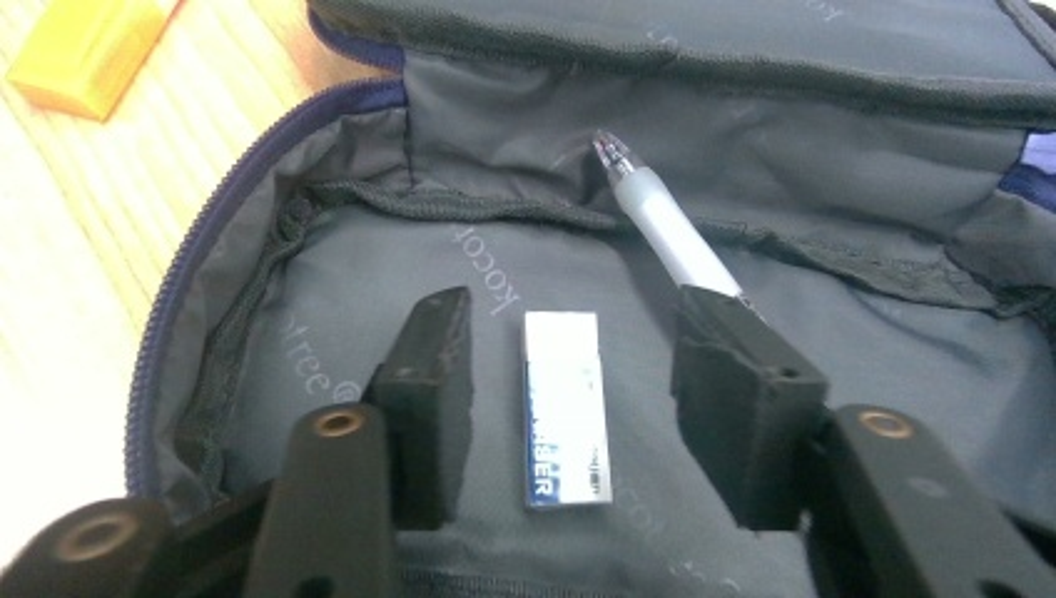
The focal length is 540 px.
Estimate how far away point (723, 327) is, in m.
0.08
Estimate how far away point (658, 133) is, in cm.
13.8
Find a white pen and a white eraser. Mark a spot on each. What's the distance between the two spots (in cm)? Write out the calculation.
White pen: pixel (666, 225), depth ≈ 12.9 cm
White eraser: pixel (566, 407), depth ≈ 11.8 cm
Offset across the image ≈ 4.8 cm
Depth offset = 12.9 − 11.8 = 1.1 cm
Straight-line distance = √(offset across the image² + depth offset²) = √(4.8² + 1.1²) = 4.9 cm
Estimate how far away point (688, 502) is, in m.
0.12
